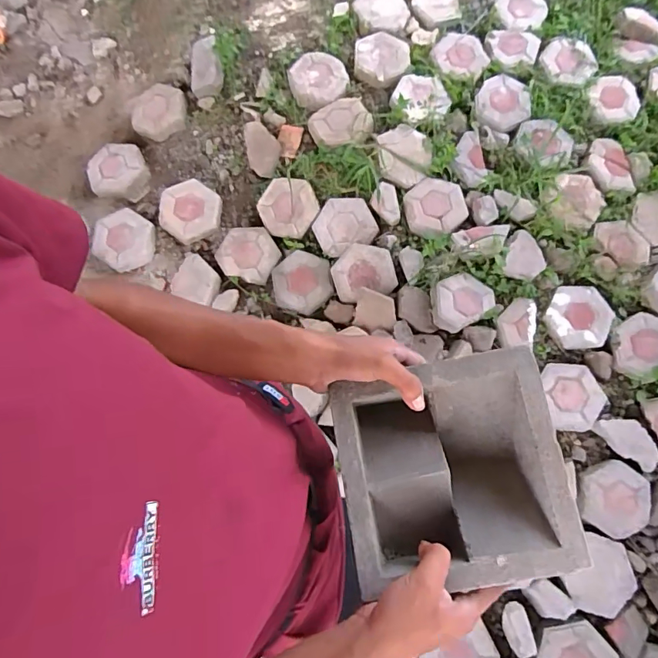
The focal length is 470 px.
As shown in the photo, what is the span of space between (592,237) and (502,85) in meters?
0.66

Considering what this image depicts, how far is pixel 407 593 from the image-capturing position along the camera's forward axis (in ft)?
1.22

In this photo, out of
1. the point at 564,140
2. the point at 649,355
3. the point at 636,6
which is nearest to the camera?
the point at 649,355

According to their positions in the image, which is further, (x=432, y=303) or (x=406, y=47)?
(x=406, y=47)

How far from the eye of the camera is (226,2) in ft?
5.89

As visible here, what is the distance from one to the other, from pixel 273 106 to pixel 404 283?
0.79 meters

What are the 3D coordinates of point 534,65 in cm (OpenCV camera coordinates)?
(75.5, -95.9, 173.0)

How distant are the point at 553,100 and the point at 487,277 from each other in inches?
29.28

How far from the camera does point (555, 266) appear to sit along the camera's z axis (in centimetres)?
152.7

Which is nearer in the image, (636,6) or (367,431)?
(367,431)

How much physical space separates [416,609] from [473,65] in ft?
6.14

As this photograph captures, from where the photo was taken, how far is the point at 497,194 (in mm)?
1581

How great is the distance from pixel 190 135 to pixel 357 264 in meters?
0.81

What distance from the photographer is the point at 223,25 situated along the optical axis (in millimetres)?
1795

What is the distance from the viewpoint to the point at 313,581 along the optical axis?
1.527 ft

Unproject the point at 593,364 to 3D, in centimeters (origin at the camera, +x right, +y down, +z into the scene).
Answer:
(82.9, 11.6, 142.5)

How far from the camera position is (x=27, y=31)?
1.94 m

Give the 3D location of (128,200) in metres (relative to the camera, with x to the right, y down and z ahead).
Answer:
(-0.703, -0.446, 1.703)

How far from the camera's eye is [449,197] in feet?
5.20

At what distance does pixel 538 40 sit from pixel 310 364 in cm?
187.7

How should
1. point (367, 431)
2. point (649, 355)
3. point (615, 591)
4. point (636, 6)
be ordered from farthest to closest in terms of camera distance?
point (636, 6) > point (649, 355) > point (615, 591) > point (367, 431)

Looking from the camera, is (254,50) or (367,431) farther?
(254,50)

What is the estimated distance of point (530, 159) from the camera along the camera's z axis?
5.234 feet
